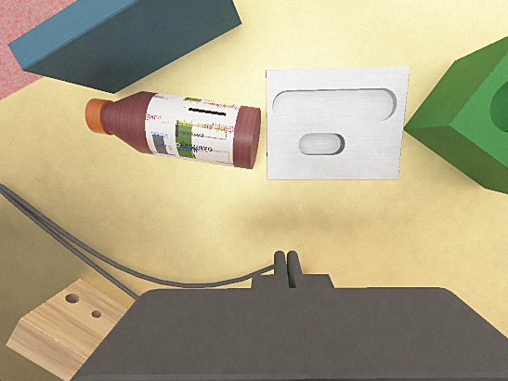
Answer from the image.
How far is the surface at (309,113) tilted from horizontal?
0 deg.
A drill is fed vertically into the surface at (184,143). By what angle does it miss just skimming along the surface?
65 deg.
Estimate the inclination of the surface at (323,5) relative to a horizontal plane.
0 deg.
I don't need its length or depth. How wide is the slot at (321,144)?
0.7 inches.
